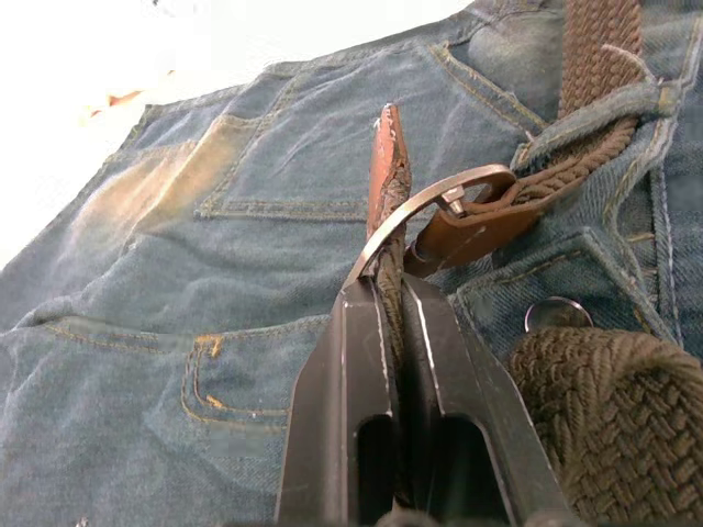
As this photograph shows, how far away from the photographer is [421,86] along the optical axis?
0.246 meters

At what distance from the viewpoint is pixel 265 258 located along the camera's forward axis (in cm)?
20.9

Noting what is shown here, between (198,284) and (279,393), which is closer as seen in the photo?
(279,393)

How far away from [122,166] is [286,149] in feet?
0.655

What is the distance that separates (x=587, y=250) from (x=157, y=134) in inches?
15.32

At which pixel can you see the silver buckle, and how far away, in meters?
[439,202], 0.098 meters

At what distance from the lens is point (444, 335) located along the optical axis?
6.9 centimetres

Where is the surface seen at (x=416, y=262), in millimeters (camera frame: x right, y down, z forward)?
(16, 0, 109)

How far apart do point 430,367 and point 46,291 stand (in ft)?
1.034

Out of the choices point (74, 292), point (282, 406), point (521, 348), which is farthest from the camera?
point (74, 292)

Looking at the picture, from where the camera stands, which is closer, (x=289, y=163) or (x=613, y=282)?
(x=613, y=282)

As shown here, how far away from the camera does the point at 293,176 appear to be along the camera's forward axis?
24.8 cm

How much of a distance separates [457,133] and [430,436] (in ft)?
0.562

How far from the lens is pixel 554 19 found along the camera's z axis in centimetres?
21.0

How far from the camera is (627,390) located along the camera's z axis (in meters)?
0.079

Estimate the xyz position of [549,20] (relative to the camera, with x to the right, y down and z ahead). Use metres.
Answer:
(0.098, -0.119, 0.212)

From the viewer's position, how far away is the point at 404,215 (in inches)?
3.57

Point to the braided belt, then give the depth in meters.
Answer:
[599, 66], 0.160 meters

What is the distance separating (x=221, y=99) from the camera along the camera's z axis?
1.229ft
